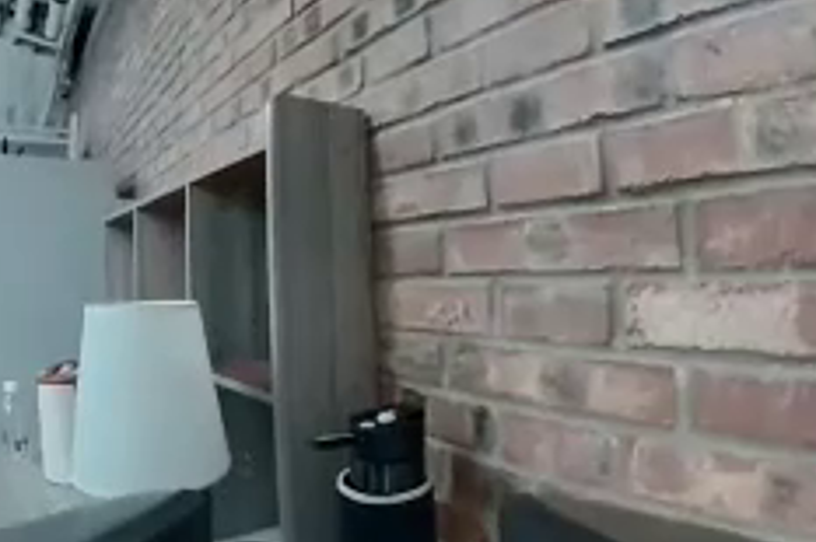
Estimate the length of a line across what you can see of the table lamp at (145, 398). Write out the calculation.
True size ≈ 12.9 cm
Edge pixels: (78, 398), (215, 398)
Size in the image = 215 - 78 = 137 px
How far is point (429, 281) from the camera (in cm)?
55.5
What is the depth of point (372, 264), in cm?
62.6
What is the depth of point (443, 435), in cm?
53.2
